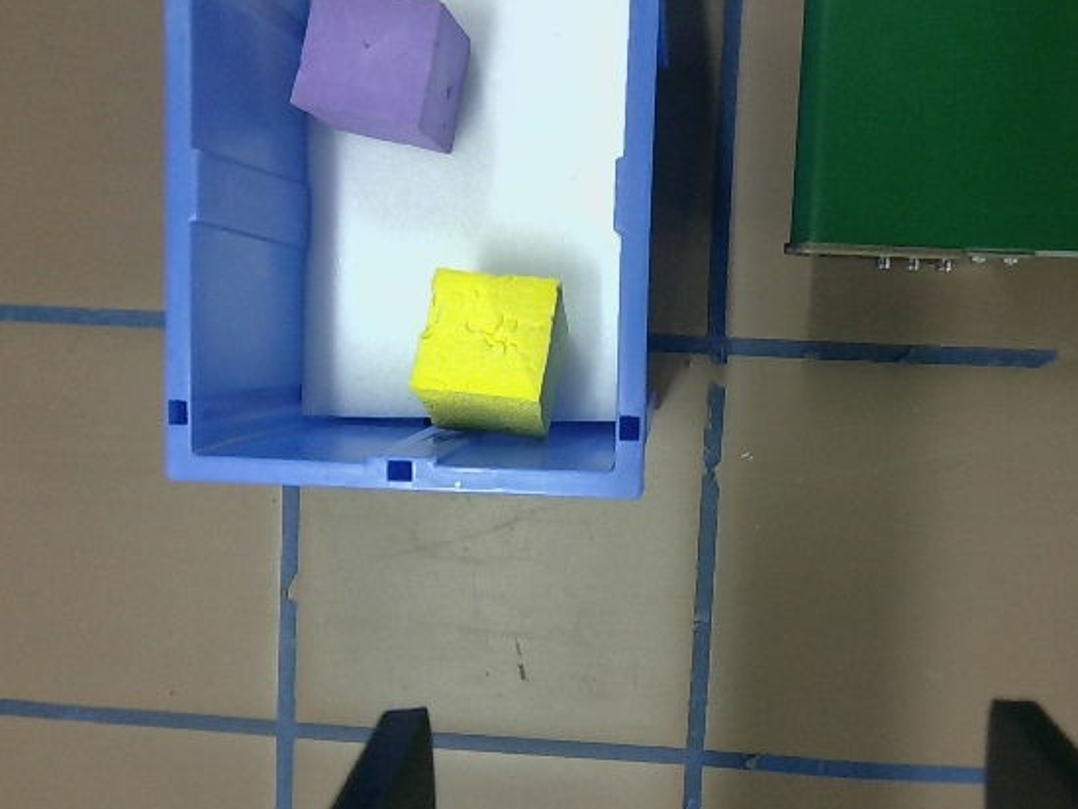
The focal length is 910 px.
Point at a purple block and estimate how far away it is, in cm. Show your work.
Pixel: (381, 67)
Endpoints: (302, 49), (466, 82)
Span in pixels = √((466 − 302)² + (82 − 49)²) = 167 px
Real span ≈ 8.0 cm
Distance = focal length × real span / span in pixels = 910 × 8.0 / 167 = 43.6 cm
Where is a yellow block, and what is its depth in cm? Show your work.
Pixel: (489, 351)
Endpoints: (478, 429), (493, 275)
Span in pixels = √((493 − 478)² + (429 − 275)²) = 155 px
Real span ≈ 7.5 cm
Distance = focal length × real span / span in pixels = 910 × 7.5 / 155 = 44.0 cm
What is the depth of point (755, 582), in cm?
51.3
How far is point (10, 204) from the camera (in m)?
0.524
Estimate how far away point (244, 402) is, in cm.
42.6
